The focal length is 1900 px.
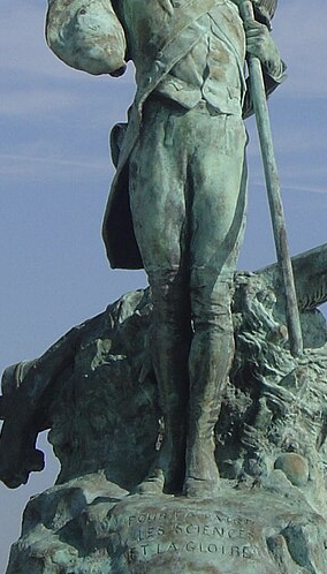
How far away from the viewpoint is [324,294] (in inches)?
426

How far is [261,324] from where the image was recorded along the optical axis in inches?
419

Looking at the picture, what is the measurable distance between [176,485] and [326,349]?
1413 millimetres

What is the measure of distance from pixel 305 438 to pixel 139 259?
138 centimetres

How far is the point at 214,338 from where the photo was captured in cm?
1005

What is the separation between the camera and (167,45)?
1019 cm

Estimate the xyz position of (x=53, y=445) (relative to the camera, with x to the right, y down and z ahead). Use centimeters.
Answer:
(-64, 92, 1108)

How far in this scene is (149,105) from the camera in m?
10.2

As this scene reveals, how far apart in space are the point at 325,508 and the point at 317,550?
0.79m

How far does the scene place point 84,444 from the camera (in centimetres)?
1085

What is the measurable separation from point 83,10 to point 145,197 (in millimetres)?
1096

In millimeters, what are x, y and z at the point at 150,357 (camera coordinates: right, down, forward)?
(-72, 387, 10439)

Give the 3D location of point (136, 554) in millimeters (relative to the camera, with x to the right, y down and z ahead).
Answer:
(-132, 1307, 9364)

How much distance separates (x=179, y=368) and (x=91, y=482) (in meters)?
0.76

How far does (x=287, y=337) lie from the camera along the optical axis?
10662 millimetres

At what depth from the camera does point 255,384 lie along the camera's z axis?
10570 millimetres

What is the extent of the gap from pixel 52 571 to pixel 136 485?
0.81 meters

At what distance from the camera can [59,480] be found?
10768 millimetres
